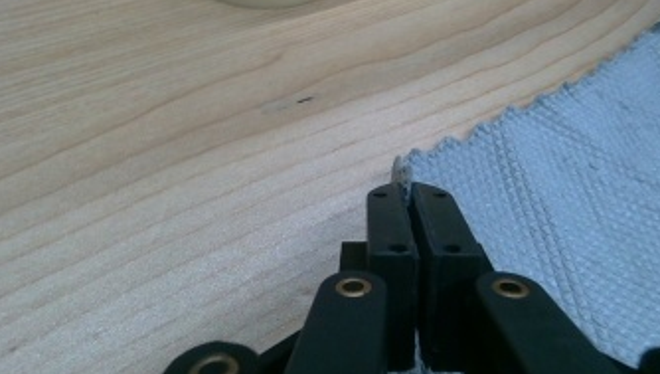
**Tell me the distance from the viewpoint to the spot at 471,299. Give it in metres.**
The camera is separated from the spot at 471,299 by 0.069 metres.

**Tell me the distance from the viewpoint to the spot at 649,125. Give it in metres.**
The camera is separated from the spot at 649,125 by 0.147 metres.

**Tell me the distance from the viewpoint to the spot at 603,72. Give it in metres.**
The camera is separated from the spot at 603,72 by 0.163 metres.

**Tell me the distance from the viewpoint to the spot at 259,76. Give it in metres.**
The camera is separated from the spot at 259,76 by 0.144 metres.

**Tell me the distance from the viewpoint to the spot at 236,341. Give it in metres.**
The camera is separated from the spot at 236,341 by 0.100 metres.

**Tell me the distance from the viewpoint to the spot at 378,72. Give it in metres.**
The camera is separated from the spot at 378,72 by 0.151 metres.

